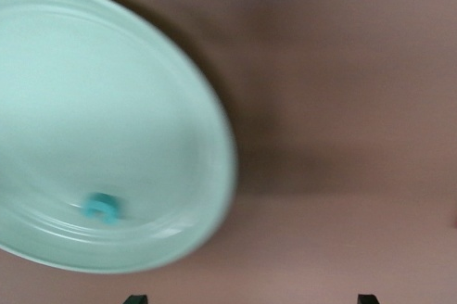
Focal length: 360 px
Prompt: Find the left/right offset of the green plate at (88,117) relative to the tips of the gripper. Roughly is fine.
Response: 11 cm left.

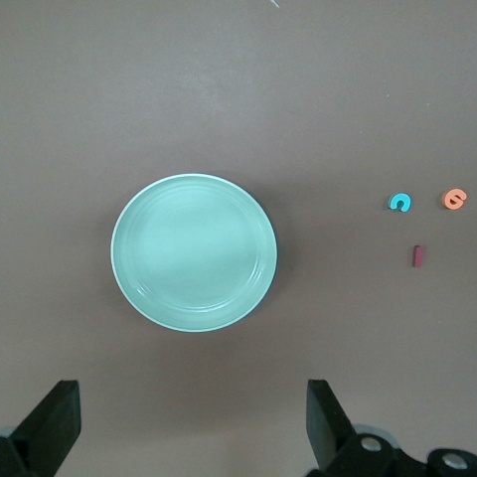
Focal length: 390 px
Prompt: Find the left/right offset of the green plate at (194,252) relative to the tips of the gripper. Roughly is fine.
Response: 2 cm left.

